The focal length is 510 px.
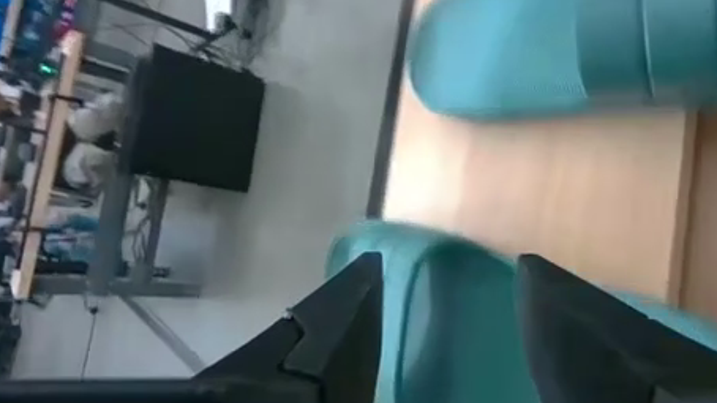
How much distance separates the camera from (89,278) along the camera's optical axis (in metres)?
2.626

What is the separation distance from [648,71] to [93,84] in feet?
9.947

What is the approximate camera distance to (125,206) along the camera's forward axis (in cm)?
266.4

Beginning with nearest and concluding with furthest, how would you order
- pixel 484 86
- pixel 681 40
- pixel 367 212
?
pixel 681 40 → pixel 484 86 → pixel 367 212

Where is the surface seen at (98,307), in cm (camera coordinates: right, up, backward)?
(-205.7, -84.1, -428.4)

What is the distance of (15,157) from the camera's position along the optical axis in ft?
8.751

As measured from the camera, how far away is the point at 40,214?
246.8 cm

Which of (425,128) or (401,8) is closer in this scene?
(425,128)

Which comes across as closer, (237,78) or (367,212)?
(367,212)

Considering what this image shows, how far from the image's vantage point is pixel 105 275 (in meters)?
2.647

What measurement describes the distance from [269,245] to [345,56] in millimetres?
915

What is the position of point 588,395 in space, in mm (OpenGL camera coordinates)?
(33, -28, -71)

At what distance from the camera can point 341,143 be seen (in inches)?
81.19

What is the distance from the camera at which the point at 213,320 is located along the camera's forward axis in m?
2.706

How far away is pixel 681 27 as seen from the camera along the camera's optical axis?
16.5 cm

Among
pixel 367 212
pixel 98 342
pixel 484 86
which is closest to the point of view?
pixel 484 86

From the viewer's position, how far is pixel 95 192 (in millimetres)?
2834

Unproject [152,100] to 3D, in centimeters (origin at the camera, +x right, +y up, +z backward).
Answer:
(-91.6, 45.5, -236.1)

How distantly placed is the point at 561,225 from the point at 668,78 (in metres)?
0.101

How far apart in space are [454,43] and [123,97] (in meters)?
2.519

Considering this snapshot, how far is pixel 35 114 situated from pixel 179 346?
143.4 cm

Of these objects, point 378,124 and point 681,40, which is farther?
point 378,124

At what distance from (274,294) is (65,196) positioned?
1374 millimetres
